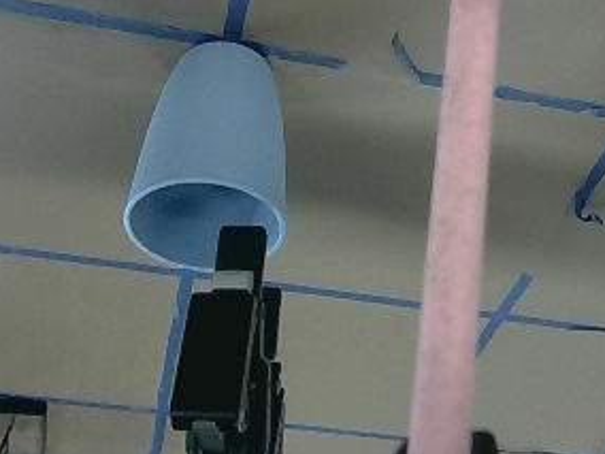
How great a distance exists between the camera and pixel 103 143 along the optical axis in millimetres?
608

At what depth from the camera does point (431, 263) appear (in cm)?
14.0

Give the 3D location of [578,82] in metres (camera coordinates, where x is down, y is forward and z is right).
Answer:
(-0.081, 0.542, 0.155)

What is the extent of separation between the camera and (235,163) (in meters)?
0.469

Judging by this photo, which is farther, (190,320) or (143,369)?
(143,369)

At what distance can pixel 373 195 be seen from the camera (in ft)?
2.093

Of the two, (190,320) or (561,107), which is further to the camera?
(561,107)

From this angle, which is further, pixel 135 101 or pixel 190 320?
pixel 135 101

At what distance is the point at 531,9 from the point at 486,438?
0.384m

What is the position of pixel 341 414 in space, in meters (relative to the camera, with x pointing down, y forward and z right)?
(0.168, 0.913, 0.036)

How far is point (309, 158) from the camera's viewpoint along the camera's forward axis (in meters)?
0.612

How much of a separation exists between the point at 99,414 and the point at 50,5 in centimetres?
50.4

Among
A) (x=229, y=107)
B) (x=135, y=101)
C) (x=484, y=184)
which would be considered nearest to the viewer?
(x=484, y=184)

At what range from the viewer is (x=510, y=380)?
846 millimetres

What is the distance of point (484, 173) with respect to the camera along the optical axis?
0.469ft

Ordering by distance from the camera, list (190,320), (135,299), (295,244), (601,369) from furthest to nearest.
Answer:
(601,369) > (135,299) > (295,244) > (190,320)

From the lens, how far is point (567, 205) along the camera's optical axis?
0.639 m

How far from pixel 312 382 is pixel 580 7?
46.4 cm

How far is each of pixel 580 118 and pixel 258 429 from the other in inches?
10.62

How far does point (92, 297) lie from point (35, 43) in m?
0.266

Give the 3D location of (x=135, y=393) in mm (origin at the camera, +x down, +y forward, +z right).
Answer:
(144, 892, -145)

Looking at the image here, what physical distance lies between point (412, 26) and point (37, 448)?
64.8 cm

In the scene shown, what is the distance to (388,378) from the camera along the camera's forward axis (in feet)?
2.796
